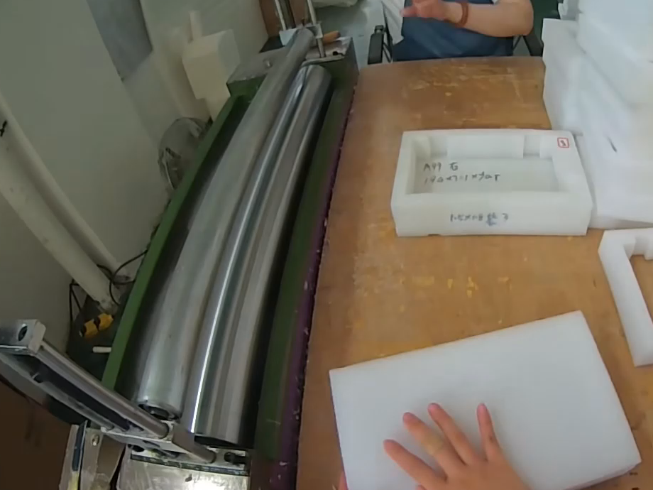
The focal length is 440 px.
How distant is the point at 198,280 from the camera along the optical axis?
45.8cm

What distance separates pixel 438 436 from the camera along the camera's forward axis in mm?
380

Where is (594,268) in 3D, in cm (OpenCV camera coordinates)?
(38.2, 2.7, 54.2)

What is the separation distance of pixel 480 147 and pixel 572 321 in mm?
375

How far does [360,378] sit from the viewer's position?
45.9 centimetres

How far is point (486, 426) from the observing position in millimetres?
376

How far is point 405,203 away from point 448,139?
17.5cm

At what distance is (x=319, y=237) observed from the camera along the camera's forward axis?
27.59 inches

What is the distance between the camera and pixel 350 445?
0.420m

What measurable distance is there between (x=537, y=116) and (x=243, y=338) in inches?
27.87

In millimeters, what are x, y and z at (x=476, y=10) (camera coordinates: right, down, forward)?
(338, -608, 945)

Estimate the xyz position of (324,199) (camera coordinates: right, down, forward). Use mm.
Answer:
(-5, -78, 750)

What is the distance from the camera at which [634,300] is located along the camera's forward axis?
45.1 centimetres

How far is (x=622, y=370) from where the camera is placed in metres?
0.439

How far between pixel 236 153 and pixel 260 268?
0.162 metres

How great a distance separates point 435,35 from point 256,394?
963 millimetres

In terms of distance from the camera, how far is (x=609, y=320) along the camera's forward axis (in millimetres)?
484
